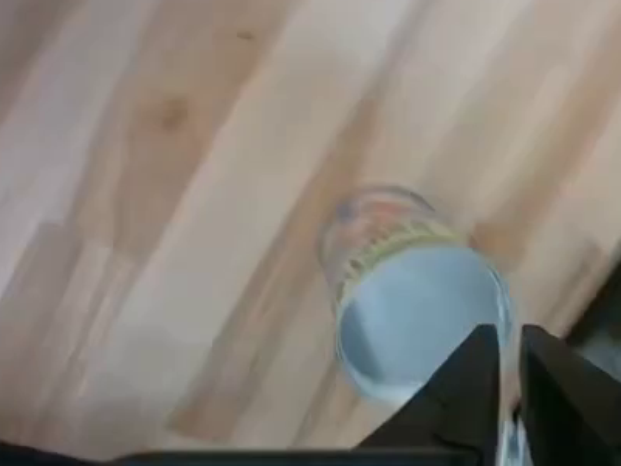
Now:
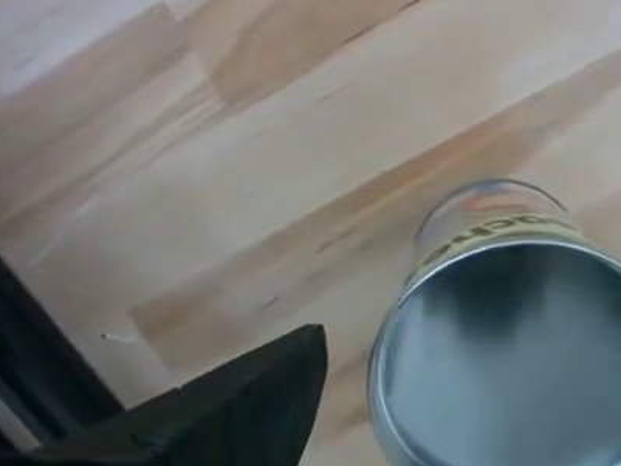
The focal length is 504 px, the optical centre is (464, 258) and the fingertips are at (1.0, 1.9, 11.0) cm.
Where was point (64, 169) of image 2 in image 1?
[53, 365]
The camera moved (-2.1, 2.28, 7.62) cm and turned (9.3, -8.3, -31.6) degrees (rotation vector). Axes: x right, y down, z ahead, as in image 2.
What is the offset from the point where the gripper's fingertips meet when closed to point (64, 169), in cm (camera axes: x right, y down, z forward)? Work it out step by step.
Same point in image 1: (53, 365)
Lens distortion: small
Without the rotation = (53, 365) rotated by (-9.3, 8.3, 31.6) degrees = (140, 238)
Disparity in x = 140 - 64 = 76 px
Pixels from centre = 140 - 464 = -324 px
Depth = (focal length · move right - pixels from centre · move ahead) / disparity = (504 · (-2.1) - (-324) · 7.62) / 76 = (-1058.4 - (-2468.88)) / 76 = 1410.48 / 76 = 18.6 cm
Right of the camera ≈ -15.0 cm
Down from the camera ≈ -3.3 cm
Offset = (right, down, depth) - fingertips = (-15.0, -3.3, 18.6) - (1.0, 1.9, 11.0) = (-16.0, -5.2, 7.6) cm
If I closed now, would that point be between the fingertips? no
